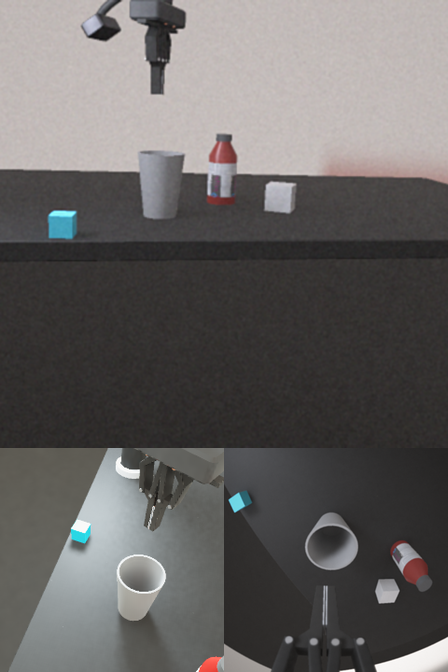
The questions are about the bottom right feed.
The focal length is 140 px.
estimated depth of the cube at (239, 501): 8.7 inches
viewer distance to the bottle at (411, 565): 9.7 inches
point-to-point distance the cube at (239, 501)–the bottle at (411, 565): 14.1 inches
